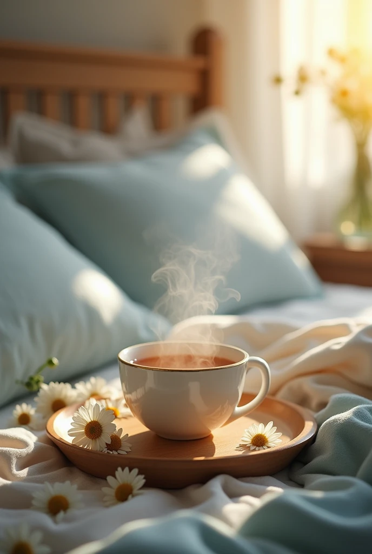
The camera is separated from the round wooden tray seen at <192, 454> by 32 inches.
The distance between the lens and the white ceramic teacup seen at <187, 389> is 32 inches.
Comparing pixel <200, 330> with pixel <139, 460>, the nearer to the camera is pixel <139, 460>.
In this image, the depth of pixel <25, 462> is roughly 33 inches.
